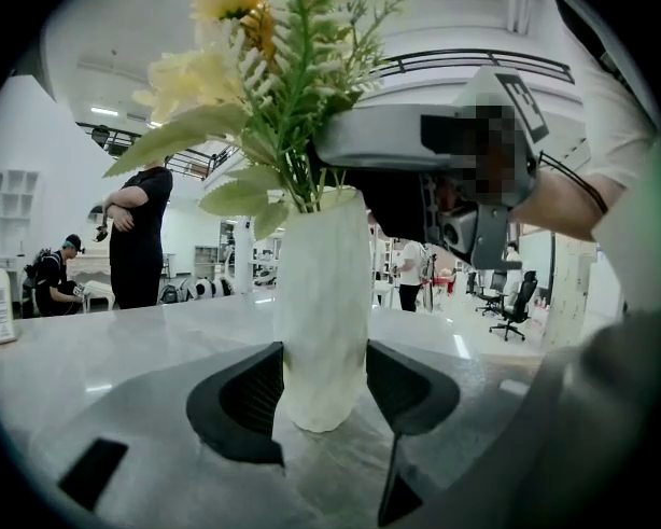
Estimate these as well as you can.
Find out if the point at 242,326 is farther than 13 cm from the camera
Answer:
yes
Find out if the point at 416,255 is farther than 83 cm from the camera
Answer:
yes
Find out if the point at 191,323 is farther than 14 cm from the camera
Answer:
yes
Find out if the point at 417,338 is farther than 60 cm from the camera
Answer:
no
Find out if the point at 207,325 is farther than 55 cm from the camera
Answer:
no
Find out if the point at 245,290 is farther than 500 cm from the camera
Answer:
no
